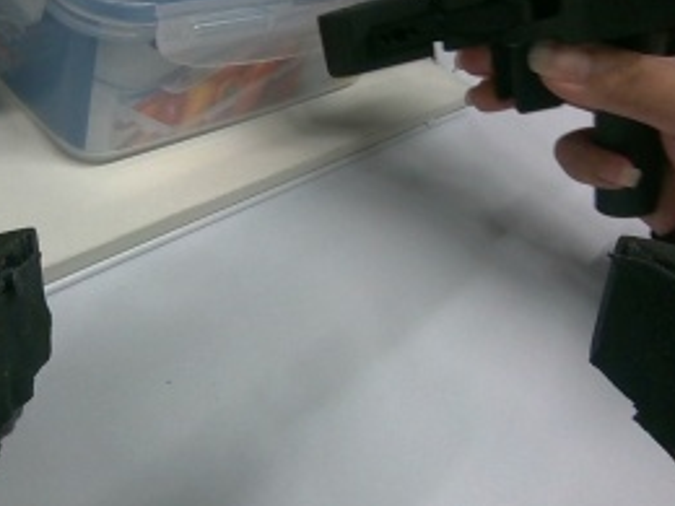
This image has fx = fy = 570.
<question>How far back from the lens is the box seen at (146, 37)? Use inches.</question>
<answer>The camera is separated from the box seen at (146, 37) by 6.7 in.</answer>
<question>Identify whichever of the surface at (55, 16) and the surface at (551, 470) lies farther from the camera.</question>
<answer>Of the surface at (55, 16) and the surface at (551, 470), the one sitting further away is the surface at (551, 470).</answer>
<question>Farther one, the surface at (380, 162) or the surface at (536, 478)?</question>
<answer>Of the surface at (380, 162) and the surface at (536, 478), the more distant from the viewpoint is the surface at (380, 162).</answer>
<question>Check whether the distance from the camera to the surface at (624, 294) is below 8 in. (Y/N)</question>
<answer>Y.</answer>
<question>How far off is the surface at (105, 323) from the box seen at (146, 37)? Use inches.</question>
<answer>Straight-line distance, the box seen at (146, 37) to the surface at (105, 323): 3.7 in.</answer>
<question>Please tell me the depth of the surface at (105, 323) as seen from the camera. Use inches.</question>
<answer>The camera is separated from the surface at (105, 323) by 7.0 in.</answer>
